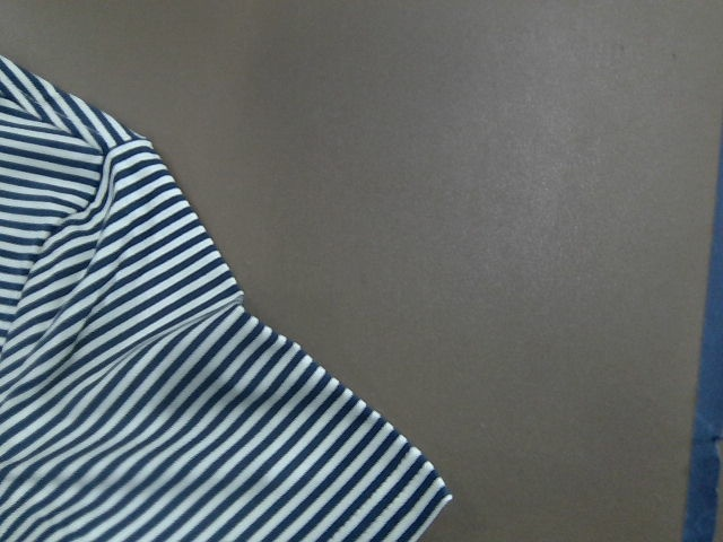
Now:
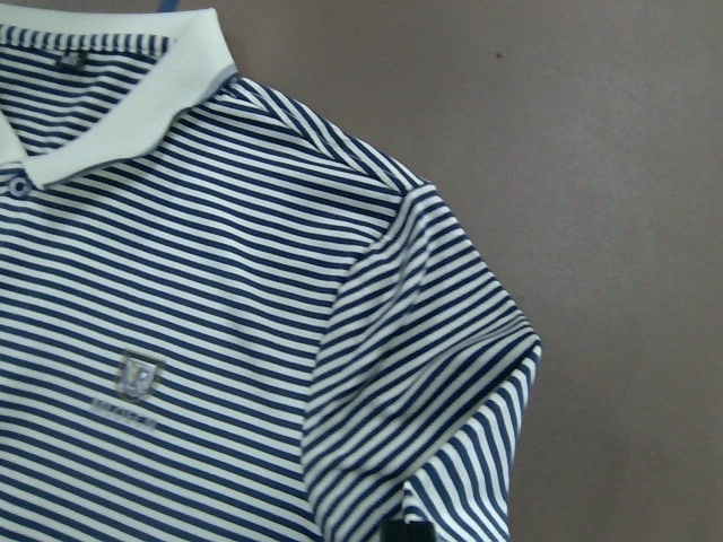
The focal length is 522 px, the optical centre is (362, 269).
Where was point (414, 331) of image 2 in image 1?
[105, 311]
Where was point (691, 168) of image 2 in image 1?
[443, 104]
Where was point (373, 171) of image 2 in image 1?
[77, 128]
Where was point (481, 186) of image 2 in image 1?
[209, 140]
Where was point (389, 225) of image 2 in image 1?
[95, 191]
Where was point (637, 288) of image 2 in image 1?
[375, 244]
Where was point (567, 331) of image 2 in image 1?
[294, 299]
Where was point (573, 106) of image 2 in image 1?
[316, 42]
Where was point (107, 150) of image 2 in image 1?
out of view
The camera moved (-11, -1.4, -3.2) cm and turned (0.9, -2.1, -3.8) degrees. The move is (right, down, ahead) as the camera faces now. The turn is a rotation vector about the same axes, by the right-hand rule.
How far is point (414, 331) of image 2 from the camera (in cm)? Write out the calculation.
Same point in image 1: (105, 311)
Lens distortion: small
Without the rotation = (105, 311) rotated by (-0.9, 2.1, 3.8) degrees = (126, 302)
Shift in x = 126 − 414 = -288 px
Pixels from centre = 126 − 362 = -236 px
Depth = (focal length × move right − pixels from centre × move ahead) / shift = (522 × (-11) − (-236) × (-3.2)) / (-288) = (-5742 − 755.2) / (-288) = -6497.2 / (-288) = 22.6 cm
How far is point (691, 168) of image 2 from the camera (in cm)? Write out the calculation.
Same point in image 1: (443, 104)
Lens distortion: small
Without the rotation = (443, 104) rotated by (-0.9, 2.1, 3.8) degrees = (473, 118)
Shift in x = 473 − 691 = -218 px
Pixels from centre = 473 − 362 = 111 px
Depth = (focal length × move right − pixels from centre × move ahead) / shift = (522 × (-11) − 111 × (-3.2)) / (-218) = (-5742 − (-355.2)) / (-218) = -5386.8 / (-218) = 24.7 cm
